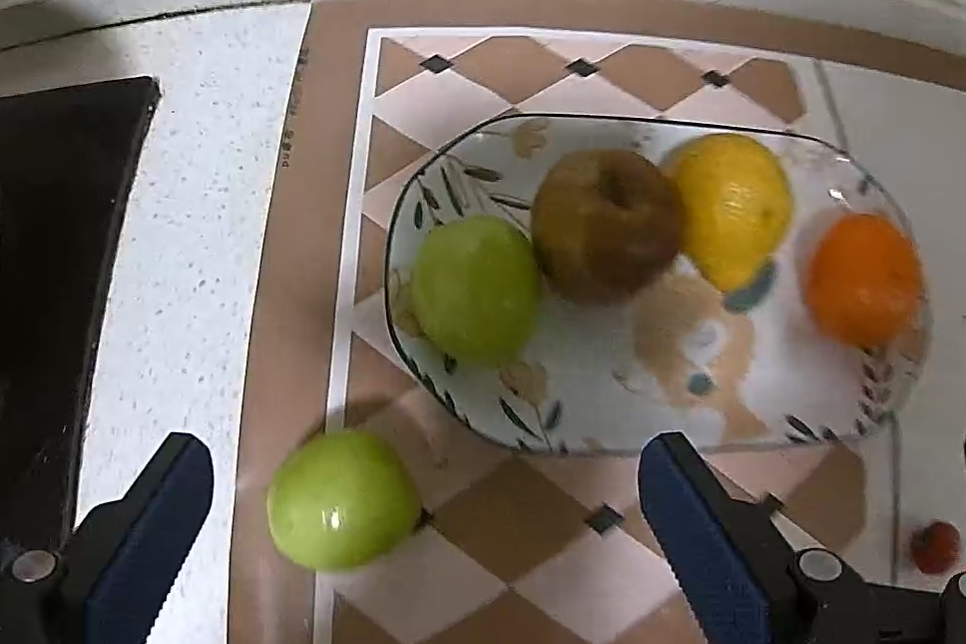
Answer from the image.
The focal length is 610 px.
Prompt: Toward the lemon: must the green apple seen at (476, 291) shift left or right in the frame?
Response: right

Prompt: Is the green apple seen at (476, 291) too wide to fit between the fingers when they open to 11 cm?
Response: no

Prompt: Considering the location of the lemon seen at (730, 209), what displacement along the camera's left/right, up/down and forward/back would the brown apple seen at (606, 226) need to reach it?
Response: 5.6 cm right, 0.8 cm up, 0.1 cm back

